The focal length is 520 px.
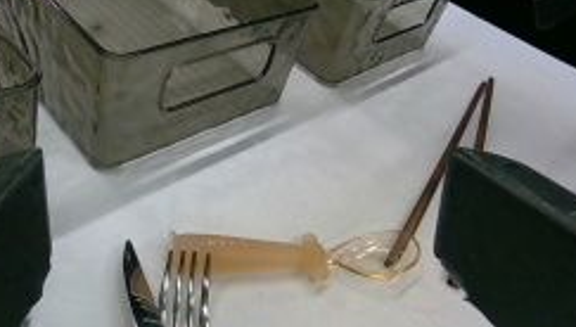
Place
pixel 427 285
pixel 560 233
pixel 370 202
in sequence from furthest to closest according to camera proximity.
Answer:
pixel 370 202 → pixel 427 285 → pixel 560 233

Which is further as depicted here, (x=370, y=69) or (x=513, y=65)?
(x=513, y=65)

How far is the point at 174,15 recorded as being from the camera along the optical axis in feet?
1.342

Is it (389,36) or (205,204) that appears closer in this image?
(205,204)

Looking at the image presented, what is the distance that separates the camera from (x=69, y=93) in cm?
25.7

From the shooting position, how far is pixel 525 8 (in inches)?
28.27

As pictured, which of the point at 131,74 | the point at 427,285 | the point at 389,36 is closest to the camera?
the point at 131,74

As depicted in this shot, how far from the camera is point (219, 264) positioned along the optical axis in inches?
9.86

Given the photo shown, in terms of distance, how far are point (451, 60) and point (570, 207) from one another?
445mm

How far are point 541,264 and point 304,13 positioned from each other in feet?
0.832

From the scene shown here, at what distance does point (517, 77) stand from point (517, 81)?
1.1 centimetres

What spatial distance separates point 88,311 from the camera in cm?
21.2

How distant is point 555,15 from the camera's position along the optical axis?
310 mm

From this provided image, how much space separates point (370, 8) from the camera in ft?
1.176

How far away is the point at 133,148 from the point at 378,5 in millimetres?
198

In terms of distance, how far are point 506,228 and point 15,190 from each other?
0.072 m

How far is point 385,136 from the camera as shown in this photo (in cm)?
37.5

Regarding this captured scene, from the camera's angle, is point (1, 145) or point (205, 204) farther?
point (205, 204)

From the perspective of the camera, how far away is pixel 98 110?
0.243 meters

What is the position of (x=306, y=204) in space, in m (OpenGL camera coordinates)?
(0.009, -0.023, -0.302)

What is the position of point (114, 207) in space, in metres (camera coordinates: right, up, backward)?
(-0.089, -0.023, -0.255)

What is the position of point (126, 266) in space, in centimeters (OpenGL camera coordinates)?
(-7.3, -4.6, -22.5)

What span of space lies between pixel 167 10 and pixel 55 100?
0.554 ft
